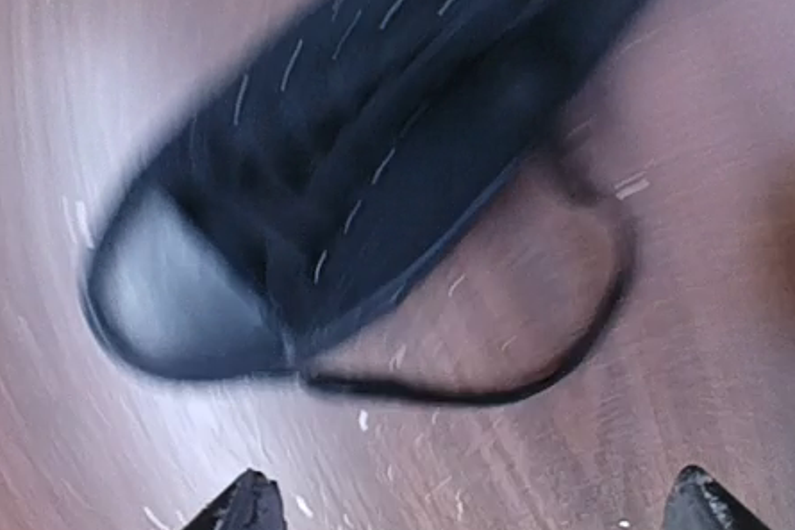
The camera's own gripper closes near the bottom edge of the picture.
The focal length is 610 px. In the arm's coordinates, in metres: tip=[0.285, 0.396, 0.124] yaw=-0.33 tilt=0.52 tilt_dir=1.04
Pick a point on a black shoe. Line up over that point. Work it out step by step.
Black shoe: at (317, 186)
Spot straight below the gripper: (436, 373)
Gap right in the picture ≈ -0.032 m
Gap up in the picture ≈ 0.060 m
Picture right, in the arm's axes = (cos(yaw), sin(yaw)) = (cos(-0.33), sin(-0.33)) = (0.946, -0.324)
Picture up, in the arm's axes = (-sin(yaw), cos(yaw)) = (0.324, 0.946)
Move = gap right * picture right + gap up * picture up = -0.032 * (0.946, -0.324) + 0.060 * (0.324, 0.946) = (-0.011, 0.067) m
Target = tip + move = (0.285, 0.396) + (-0.011, 0.067) = (0.274, 0.463) m
Length of the move = sqrt((-0.011)^2 + 0.067^2) = 0.068 m
Lined up before the move (within 0.02 m)? 0.068 >= 0.02, so no
